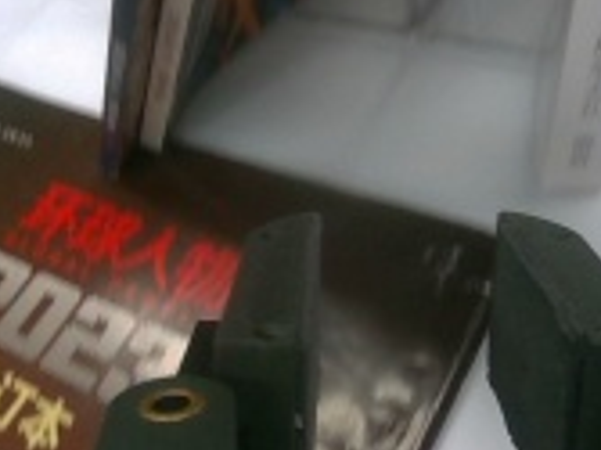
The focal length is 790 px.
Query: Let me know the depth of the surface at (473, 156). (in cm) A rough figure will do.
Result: Approximately 22 cm
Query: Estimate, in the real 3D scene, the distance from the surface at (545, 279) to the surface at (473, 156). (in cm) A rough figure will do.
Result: Approximately 14 cm
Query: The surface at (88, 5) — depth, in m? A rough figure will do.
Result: Approximately 0.31 m
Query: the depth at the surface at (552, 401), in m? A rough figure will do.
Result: Approximately 0.08 m
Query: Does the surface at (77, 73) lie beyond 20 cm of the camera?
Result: Yep
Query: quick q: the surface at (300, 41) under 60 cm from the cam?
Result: Yep
